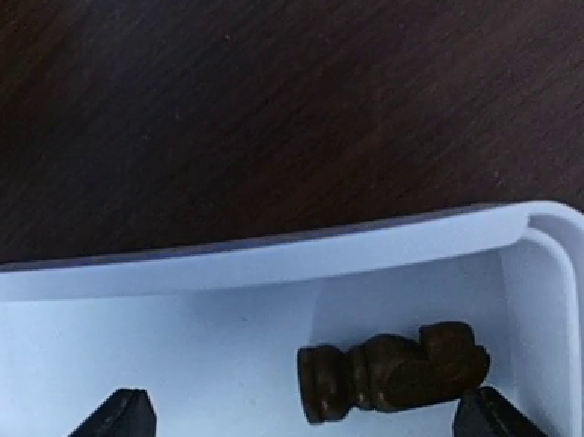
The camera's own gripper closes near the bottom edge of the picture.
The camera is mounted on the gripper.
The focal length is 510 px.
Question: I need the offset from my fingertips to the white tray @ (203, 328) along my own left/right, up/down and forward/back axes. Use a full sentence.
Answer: The displacement from the fingertips to the white tray in the end-effector frame is 2.3 centimetres to the left, 0.4 centimetres up and 2.4 centimetres forward.

